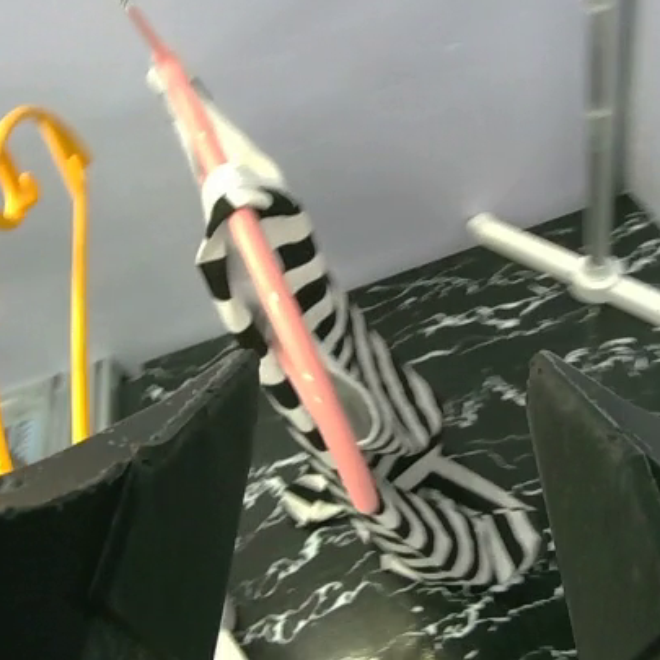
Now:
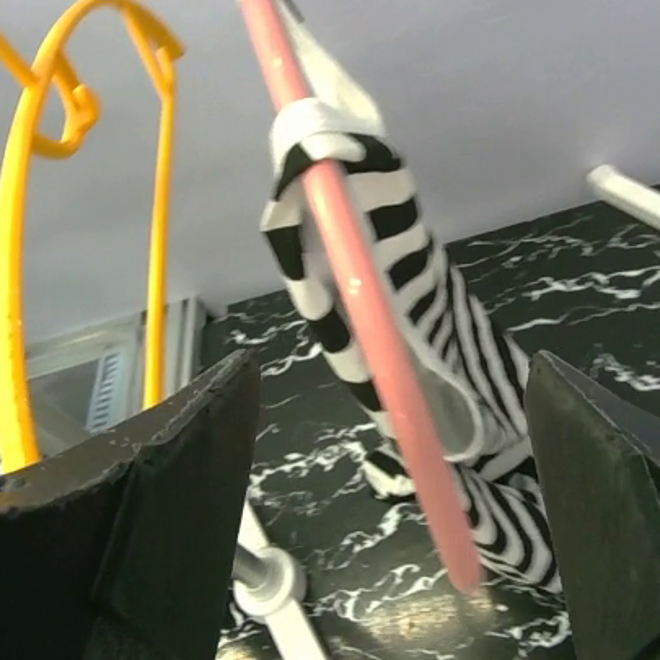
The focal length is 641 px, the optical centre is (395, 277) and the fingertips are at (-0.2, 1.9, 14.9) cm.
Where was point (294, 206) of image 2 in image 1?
[221, 242]
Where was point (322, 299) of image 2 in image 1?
[245, 316]
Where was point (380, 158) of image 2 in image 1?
[283, 206]
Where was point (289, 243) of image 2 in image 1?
[217, 275]
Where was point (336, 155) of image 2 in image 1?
[252, 204]
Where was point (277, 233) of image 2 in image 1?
[209, 265]
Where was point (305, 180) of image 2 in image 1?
[229, 222]
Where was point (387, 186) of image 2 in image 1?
[290, 227]
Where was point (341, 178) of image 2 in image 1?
[256, 221]
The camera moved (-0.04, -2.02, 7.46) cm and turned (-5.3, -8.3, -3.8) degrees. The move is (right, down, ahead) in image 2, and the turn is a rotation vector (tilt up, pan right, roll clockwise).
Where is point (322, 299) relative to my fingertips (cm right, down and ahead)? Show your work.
In image 1: (245, 316)
Lens distortion: small
Corrected for the turn = (245, 316) rotated by (5.3, 8.3, 3.8) degrees = (340, 250)
Shift in y = 250 − 299 = -49 px
Pixels from centre = 250 − 277 = -27 px
Depth = (focal length × move down − pixels from centre × move ahead) / shift = (641 × (-2.02) − (-27) × 7.46) / (-49) = (-1294.82 − (-201.42)) / (-49) = -1093.4 / (-49) = 22.3 cm
Right of the camera = (x − centre x) × depth / focal length = (322 − 395) × 22.3 / 641 = -2.5 cm
Down from the camera = (y − centre y) × depth / focal length = (299 − 277) × 22.3 / 641 = 0.8 cm
From the fingertips = (right, down, depth) − fingertips = (-2.5, 0.8, 22.3) − (-0.2, 1.9, 14.9) = (-2.3, -1.1, 7.4) cm
Would the fingertips close on that exact spot? no
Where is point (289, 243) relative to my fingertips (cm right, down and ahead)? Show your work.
In image 1: (217, 275)
Lens distortion: small
Corrected for the turn = (217, 275) rotated by (5.3, 8.3, 3.8) degrees = (316, 208)
Shift in y = 208 − 243 = -35 px
Pixels from centre = 208 − 277 = -69 px
Depth = (focal length × move down − pixels from centre × move ahead) / shift = (641 × (-2.02) − (-69) × 7.46) / (-35) = (-1294.82 − (-514.74)) / (-35) = -780.08 / (-35) = 22.3 cm
Right of the camera = (x − centre x) × depth / focal length = (289 − 395) × 22.3 / 641 = -3.7 cm
Down from the camera = (y − centre y) × depth / focal length = (243 − 277) × 22.3 / 641 = -1.2 cm
From the fingertips = (right, down, depth) − fingertips = (-3.7, -1.2, 22.3) − (-0.2, 1.9, 14.9) = (-3.5, -3.1, 7.4) cm
Would the fingertips close on that exact spot? no
